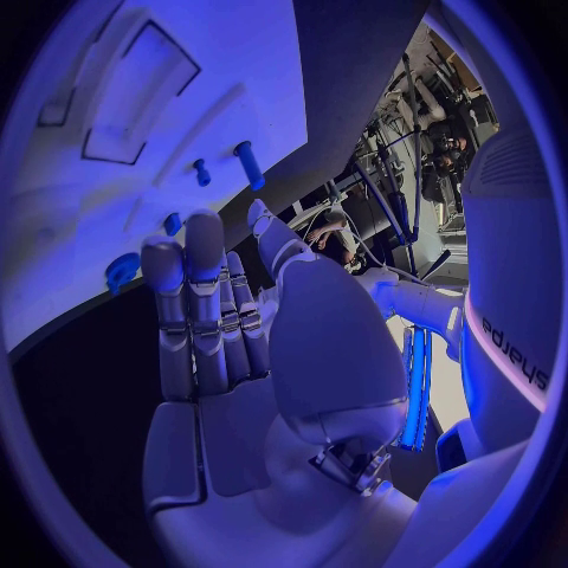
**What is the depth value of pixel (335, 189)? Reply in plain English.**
About 116.0 cm from the camera.

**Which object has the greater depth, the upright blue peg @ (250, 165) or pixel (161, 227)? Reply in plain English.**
Probably pixel (161, 227).

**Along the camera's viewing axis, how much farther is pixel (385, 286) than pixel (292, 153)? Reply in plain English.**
14.6 cm behind.

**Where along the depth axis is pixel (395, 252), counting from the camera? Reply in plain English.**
Its depth is about 250.0 cm.

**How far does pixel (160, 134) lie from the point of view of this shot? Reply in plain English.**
Its depth is about 7.8 cm.

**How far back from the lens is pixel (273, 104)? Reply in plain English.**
11.8 cm from the camera.

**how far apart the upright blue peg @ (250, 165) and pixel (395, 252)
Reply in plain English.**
About 325.7 cm, straight-line.

